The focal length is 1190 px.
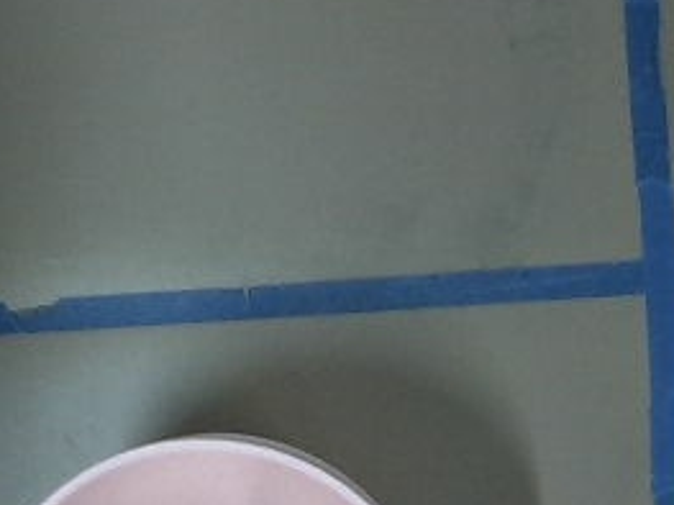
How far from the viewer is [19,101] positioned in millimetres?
345

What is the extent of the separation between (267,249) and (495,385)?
76 mm

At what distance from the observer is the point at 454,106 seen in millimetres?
335

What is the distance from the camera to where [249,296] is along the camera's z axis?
34.6 cm

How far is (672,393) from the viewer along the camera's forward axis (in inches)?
13.29

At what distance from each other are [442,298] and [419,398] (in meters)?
0.030

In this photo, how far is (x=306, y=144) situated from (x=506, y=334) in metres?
0.078

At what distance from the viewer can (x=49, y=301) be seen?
1.152 ft

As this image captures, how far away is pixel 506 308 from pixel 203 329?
0.087 meters

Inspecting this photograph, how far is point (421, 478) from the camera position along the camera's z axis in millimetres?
348

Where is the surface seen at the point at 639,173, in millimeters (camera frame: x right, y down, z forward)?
(84, -22, 332)

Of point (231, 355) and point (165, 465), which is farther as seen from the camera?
point (231, 355)

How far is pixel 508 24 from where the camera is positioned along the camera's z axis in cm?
33.1

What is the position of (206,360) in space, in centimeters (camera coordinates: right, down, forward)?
(-3.8, 3.1, 34.9)

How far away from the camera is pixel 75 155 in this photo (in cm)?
34.6

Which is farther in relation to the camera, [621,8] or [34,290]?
[34,290]

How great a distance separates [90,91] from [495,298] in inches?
5.16

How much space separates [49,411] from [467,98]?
6.03 inches

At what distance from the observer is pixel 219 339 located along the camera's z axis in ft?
1.143

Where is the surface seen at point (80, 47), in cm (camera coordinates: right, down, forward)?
(-7.4, -5.9, 34.2)
